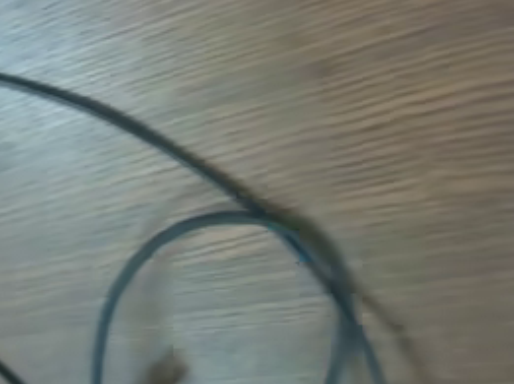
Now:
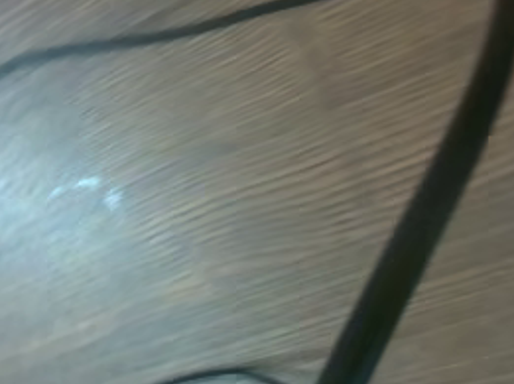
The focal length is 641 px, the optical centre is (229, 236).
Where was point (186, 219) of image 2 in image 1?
[427, 110]
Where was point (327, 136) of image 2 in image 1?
out of view
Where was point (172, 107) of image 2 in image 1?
out of view
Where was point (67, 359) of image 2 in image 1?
[208, 271]
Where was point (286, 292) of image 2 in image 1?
out of view
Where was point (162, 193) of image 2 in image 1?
[401, 70]
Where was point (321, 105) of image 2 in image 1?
out of view
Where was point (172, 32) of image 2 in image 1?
out of view
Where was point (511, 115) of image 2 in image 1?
out of view
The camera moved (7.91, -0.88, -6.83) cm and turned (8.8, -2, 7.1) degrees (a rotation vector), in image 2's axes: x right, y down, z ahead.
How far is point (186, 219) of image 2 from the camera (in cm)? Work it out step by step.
In image 1: (427, 110)
Lens distortion: small
With the camera's turn undone = (427, 110) rotated by (-8.8, 2, -7.1) degrees = (436, 184)
Shift in x = 436 − 186 = 250 px
Pixels from centre = 436 − 229 = 207 px
Depth = (focal length × move right − pixels from centre × move ahead) ÷ shift = (641 × 7.91 − 207 × (-6.83)) ÷ 250 = (5070.31 − (-1413.81)) ÷ 250 = 6484.12 ÷ 250 = 25.9 cm
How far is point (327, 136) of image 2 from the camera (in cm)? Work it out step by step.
In image 1: out of view, so can't triangulate
Depth by eye ≈ 23.3 cm
